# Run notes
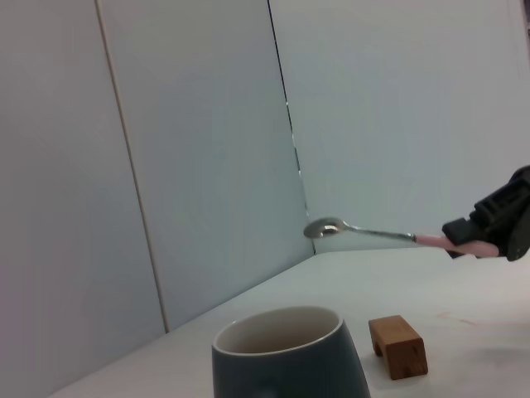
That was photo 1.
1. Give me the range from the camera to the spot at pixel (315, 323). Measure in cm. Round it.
30 cm
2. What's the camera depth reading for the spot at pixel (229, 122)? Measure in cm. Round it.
80 cm
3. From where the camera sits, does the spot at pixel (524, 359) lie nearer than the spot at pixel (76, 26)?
Yes
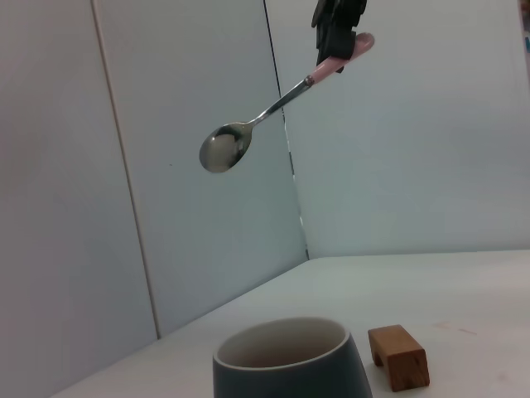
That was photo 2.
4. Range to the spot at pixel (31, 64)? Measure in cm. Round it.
53 cm
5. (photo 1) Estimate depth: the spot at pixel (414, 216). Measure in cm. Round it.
84 cm
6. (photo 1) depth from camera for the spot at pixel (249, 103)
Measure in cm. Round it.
85 cm
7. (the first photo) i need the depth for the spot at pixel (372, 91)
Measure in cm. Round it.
84 cm
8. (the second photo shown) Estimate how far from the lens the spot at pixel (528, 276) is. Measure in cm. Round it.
61 cm
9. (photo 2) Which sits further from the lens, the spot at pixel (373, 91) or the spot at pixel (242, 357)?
The spot at pixel (373, 91)
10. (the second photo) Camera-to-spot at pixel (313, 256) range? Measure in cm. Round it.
96 cm
